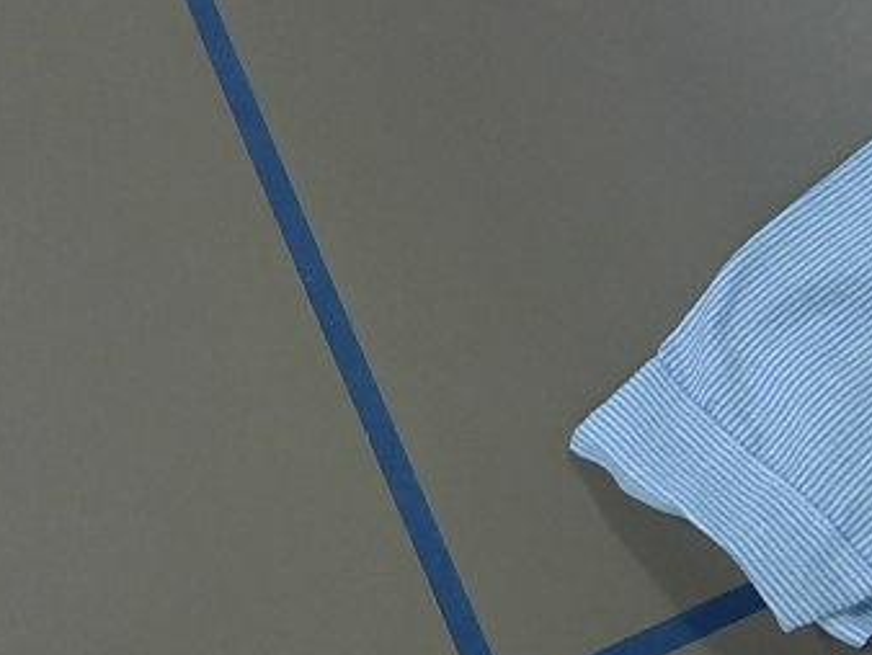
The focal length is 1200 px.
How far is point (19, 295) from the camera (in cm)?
43.2
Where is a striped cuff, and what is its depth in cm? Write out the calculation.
Location: (654, 434)
Edges: (609, 398), (865, 638)
Apparent span = √((865 - 609)² + (638 - 398)²) = 351 px
Real span ≈ 11.2 cm
Distance from the camera = focal length × real span / apparent span = 1200 × 11.2 / 351 = 38.3 cm
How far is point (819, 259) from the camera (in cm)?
41.2
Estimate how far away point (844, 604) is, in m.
0.374
